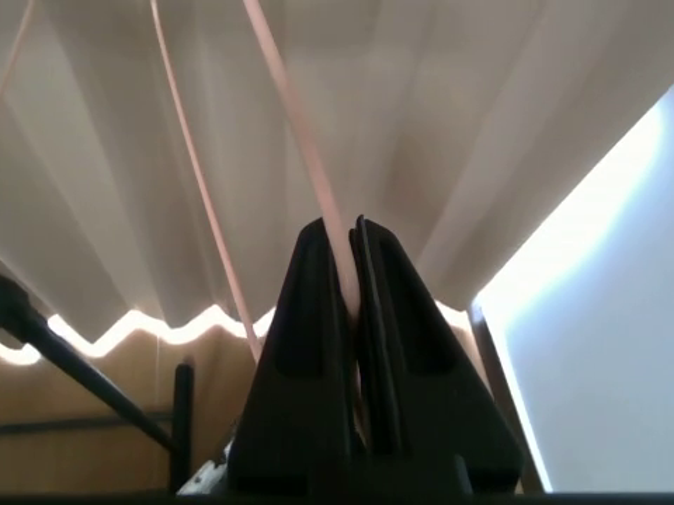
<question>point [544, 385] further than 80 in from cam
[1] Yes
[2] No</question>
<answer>2</answer>
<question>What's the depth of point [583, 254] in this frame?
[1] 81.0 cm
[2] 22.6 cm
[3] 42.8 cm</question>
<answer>1</answer>
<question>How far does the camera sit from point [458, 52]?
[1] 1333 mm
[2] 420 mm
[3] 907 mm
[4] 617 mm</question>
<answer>4</answer>
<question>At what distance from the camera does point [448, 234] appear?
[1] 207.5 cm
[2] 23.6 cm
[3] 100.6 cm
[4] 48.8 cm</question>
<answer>3</answer>
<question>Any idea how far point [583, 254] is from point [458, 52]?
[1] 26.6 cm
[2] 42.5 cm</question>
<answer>2</answer>
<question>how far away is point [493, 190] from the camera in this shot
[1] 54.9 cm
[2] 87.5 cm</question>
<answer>2</answer>
